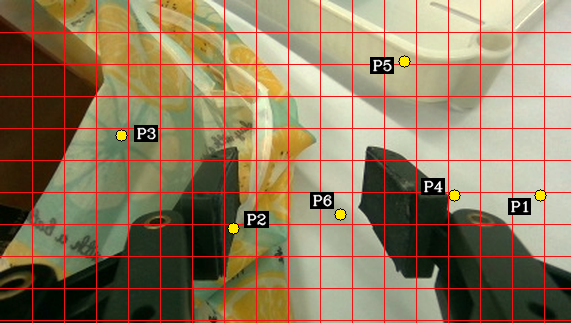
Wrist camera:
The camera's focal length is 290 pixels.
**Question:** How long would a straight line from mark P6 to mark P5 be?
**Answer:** approx. 7.8 centimeters

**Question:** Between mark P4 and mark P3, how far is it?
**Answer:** approx. 13.6 centimeters

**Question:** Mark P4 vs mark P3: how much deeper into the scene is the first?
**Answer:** approx. 4.0 centimeters

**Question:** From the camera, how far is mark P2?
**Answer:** approx. 9.0 centimeters

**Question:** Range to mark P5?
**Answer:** approx. 13.6 centimeters

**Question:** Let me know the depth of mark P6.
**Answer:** approx. 13.9 centimeters

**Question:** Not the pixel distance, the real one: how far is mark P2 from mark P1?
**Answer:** approx. 12.9 centimeters

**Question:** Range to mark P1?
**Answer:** approx. 12.3 centimeters

